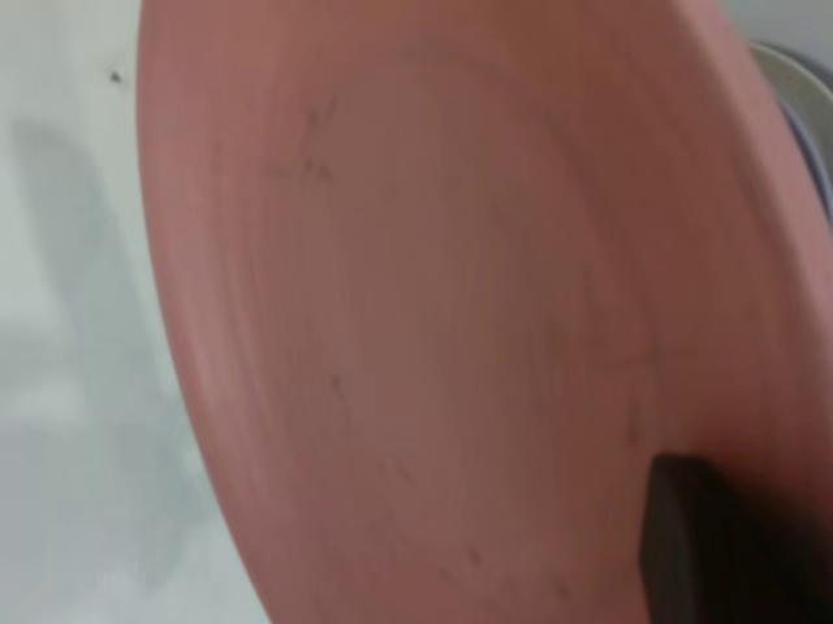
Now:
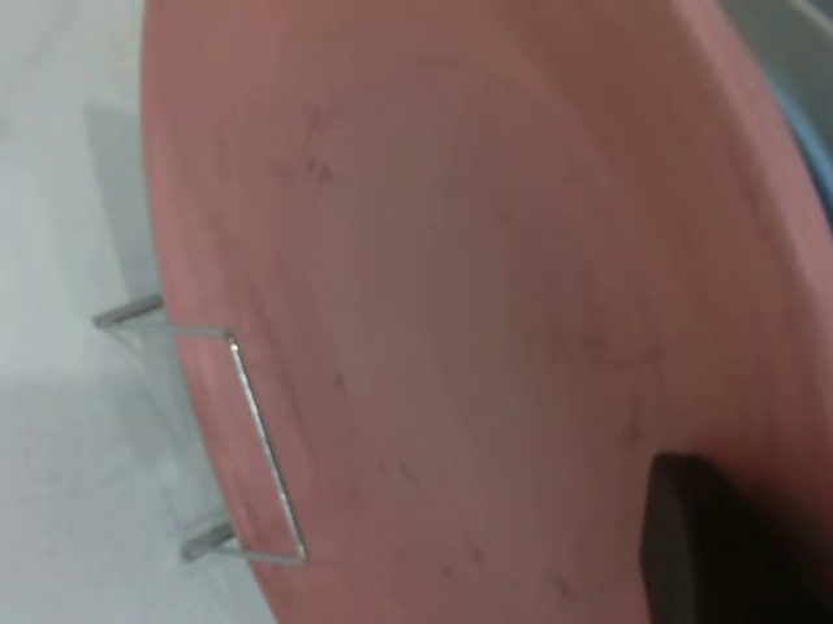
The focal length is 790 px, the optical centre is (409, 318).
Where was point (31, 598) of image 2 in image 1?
[87, 430]
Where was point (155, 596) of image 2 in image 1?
[172, 448]
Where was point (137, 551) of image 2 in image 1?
[165, 413]
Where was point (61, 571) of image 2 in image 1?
[110, 415]
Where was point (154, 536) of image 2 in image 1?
[178, 405]
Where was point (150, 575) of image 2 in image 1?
[171, 432]
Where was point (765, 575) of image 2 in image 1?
on the gripper
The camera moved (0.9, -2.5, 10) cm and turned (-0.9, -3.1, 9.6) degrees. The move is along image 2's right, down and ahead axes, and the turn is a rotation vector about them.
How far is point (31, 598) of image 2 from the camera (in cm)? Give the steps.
Same point in image 1: (87, 430)
Lens distortion: small
Corrected for the turn = (87, 430) rotated by (0.9, 3.1, -9.6) degrees = (158, 463)
Shift in y = 463 − 598 = -135 px
Pixels from centre = 463 − 318 = 145 px
Depth = (focal length × move down − pixels from centre × move ahead) ÷ shift = (790 × (-2.5) − 145 × 10) ÷ (-135) = (-1975 − 1450) ÷ (-135) = -3425 ÷ (-135) = 25.4 cm
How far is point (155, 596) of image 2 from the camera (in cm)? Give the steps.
Same point in image 1: (172, 448)
Lens distortion: small
Corrected for the turn = (172, 448) rotated by (0.9, 3.1, -9.6) degrees = (242, 467)
Shift in y = 467 − 596 = -129 px
Pixels from centre = 467 − 318 = 149 px
Depth = (focal length × move down − pixels from centre × move ahead) ÷ shift = (790 × (-2.5) − 149 × 10) ÷ (-129) = (-1975 − 1490) ÷ (-129) = -3465 ÷ (-129) = 26.9 cm
